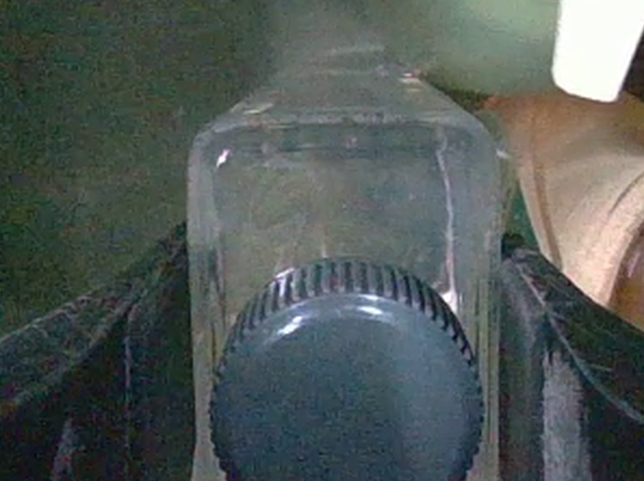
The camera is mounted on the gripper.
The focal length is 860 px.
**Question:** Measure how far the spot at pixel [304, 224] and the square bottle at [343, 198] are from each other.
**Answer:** 0.007 meters

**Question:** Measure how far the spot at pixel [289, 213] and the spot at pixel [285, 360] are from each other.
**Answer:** 0.029 meters

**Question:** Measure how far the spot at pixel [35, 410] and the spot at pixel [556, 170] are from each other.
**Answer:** 0.122 meters

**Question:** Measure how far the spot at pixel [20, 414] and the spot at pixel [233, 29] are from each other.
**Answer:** 0.217 meters

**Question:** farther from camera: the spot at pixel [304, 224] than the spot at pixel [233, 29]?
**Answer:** No

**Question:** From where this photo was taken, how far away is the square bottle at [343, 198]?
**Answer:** 0.130 meters

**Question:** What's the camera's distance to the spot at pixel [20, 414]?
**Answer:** 0.074 meters

